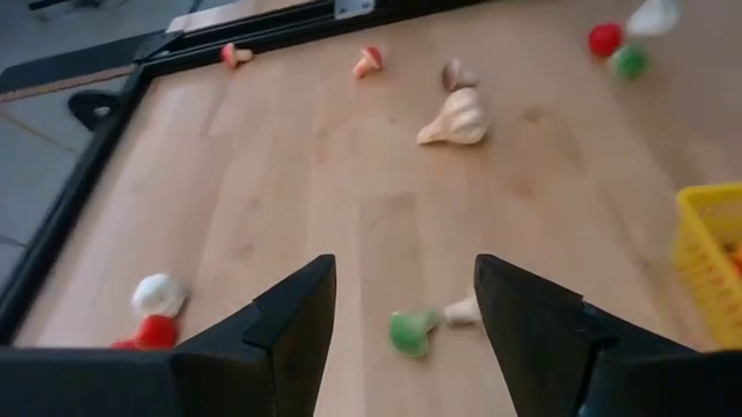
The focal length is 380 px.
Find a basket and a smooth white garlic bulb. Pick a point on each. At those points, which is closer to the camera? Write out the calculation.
Basket: at (710, 203), depth ≈ 20.8 cm
Smooth white garlic bulb: at (457, 126), depth ≈ 31.4 cm
Depths: 20.8 < 31.4
Answer: basket
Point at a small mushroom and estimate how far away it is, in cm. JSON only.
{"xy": [235, 56], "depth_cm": 49.3}
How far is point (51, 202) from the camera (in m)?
0.388
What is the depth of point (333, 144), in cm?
37.4
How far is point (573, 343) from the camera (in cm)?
6.4
